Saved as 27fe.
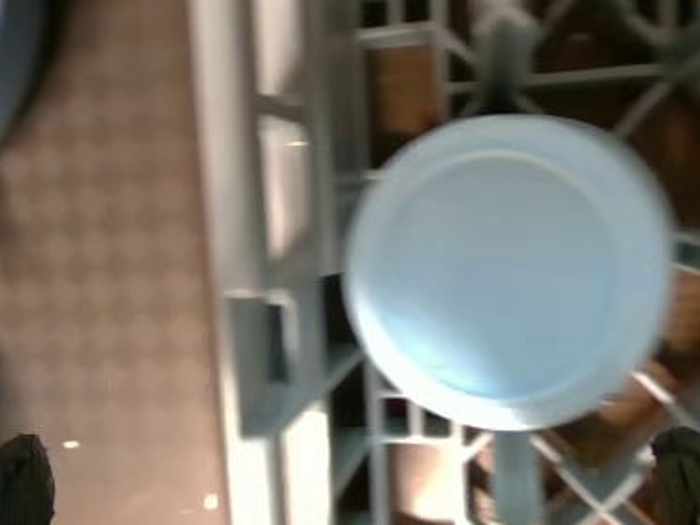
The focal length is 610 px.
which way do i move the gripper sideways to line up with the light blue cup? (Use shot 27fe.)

right

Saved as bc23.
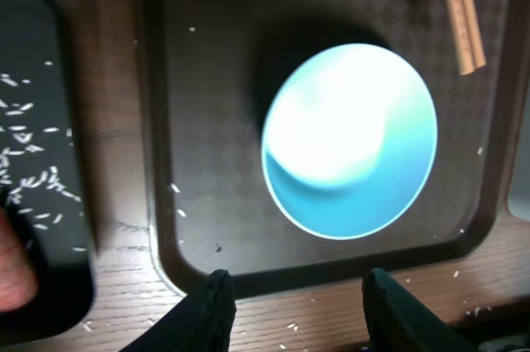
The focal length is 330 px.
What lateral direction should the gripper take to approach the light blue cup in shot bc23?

right

